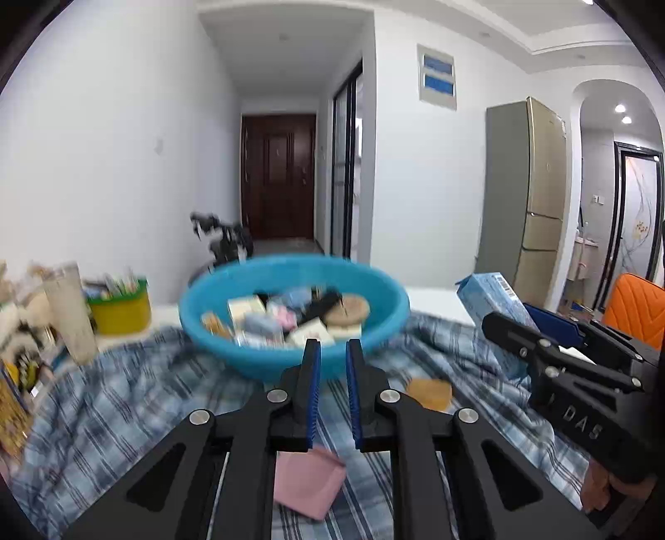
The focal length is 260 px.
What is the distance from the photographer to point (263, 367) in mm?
276

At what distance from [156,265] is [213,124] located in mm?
1648

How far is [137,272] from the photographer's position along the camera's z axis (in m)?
0.898

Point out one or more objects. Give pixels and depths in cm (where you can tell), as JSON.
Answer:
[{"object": "plaid cloth", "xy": [125, 415]}, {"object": "pink cup", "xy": [309, 484], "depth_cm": 16.6}]

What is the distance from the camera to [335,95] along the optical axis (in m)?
2.506

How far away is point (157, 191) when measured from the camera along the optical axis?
105.3 centimetres

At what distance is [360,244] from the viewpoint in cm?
188.4

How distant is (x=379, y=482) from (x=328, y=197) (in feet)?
10.986

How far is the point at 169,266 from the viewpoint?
4.106ft

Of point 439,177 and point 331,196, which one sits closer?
point 439,177

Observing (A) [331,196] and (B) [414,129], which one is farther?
(A) [331,196]

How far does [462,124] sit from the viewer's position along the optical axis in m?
1.434

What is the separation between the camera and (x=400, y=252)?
5.678 feet

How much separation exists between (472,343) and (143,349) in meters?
0.536

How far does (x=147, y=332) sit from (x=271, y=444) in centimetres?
48.1

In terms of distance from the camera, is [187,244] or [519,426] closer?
[519,426]

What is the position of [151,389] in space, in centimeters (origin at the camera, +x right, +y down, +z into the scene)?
(-24.6, 14.7, 25.9)

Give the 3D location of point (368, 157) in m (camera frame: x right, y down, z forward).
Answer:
(0.244, -0.825, 1.558)
